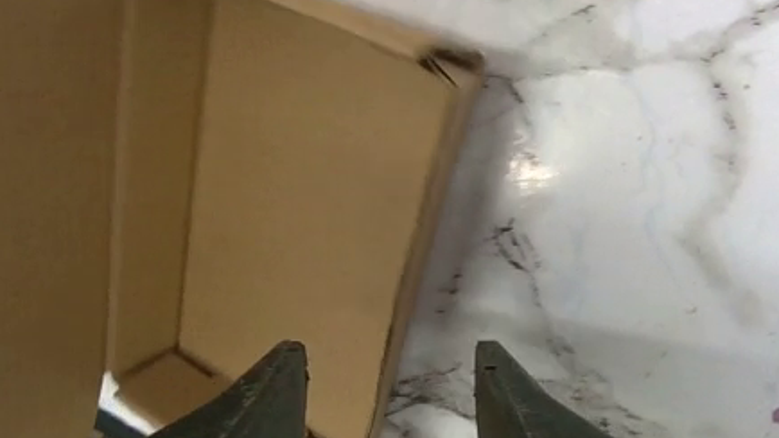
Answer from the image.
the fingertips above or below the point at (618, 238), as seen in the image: below
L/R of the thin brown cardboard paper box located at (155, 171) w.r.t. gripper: left
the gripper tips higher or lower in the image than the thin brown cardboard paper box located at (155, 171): lower
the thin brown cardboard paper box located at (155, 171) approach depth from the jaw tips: 6.4 cm
